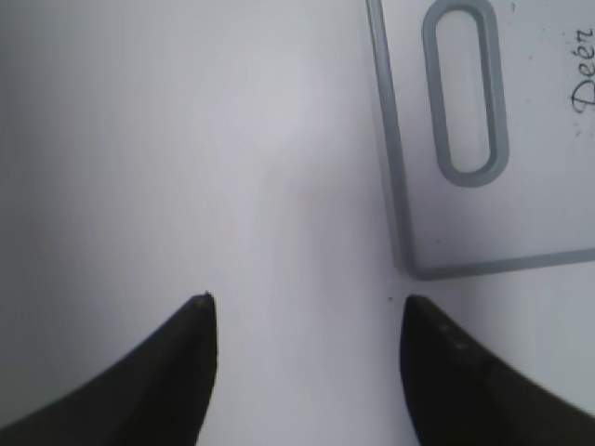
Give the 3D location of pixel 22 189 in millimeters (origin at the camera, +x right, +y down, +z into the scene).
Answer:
(-181, -14, 300)

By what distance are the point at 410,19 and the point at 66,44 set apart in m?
0.203

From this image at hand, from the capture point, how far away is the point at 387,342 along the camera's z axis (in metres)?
0.303

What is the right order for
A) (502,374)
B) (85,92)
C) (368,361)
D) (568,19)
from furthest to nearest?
(368,361)
(85,92)
(568,19)
(502,374)

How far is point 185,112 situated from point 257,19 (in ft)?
0.230

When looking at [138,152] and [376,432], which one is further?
[376,432]

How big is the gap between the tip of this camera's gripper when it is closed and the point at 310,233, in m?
0.171

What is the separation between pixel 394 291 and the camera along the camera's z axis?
0.294 meters

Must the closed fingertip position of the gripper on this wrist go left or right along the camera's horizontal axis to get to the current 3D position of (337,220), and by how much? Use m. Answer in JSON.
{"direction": "right", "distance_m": 0.021}

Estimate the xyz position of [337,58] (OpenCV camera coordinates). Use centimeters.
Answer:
(2.2, -8.8, 26.5)

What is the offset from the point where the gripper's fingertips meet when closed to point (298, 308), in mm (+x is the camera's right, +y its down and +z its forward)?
(-3, 33, 183)

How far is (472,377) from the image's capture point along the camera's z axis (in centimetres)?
8.0

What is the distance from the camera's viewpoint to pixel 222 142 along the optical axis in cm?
28.2

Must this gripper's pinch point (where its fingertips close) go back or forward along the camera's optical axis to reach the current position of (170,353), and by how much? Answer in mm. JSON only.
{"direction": "back", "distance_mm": 32}

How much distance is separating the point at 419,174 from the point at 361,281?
3.07 inches

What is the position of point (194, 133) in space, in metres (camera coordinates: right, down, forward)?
(-0.065, -0.047, 0.282)

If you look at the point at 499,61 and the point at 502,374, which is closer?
the point at 502,374

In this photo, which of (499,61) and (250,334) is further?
(250,334)

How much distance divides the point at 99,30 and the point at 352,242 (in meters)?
0.199

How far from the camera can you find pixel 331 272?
0.295m

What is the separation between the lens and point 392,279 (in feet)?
0.961

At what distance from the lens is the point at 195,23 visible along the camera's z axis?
0.878ft

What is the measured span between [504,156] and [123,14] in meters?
0.236

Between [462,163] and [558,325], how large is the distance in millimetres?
123

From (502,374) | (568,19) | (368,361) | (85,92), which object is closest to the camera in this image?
(502,374)

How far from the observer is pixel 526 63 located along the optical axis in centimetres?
25.2

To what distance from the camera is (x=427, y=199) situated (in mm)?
274
